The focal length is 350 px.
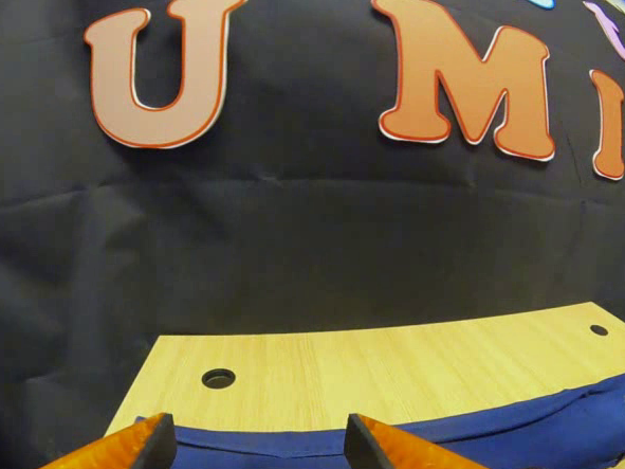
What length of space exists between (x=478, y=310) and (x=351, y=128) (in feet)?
1.808

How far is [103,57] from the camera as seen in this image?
0.439 metres

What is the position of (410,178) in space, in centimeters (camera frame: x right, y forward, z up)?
(17.6, 57.9, 11.5)

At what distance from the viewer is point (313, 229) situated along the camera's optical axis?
23.40 inches

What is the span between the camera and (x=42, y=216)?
50.2 centimetres

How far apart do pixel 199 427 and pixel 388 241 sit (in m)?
0.480

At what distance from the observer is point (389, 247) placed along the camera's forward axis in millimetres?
626

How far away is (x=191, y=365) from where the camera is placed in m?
0.549

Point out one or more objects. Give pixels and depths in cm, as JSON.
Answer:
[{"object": "desk", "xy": [385, 374], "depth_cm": 54.2}, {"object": "black cloth wall", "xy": [268, 241], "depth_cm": 59.6}]

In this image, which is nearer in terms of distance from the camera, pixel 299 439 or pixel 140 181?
pixel 299 439

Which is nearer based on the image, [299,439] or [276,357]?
[299,439]

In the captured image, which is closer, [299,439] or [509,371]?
[299,439]

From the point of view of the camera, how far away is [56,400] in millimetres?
496

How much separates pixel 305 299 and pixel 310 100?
0.416 meters

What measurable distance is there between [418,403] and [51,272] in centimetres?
73.2

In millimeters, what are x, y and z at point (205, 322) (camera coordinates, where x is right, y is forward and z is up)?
(-219, 651, -205)

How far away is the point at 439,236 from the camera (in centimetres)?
63.3

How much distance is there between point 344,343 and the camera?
2.135 feet
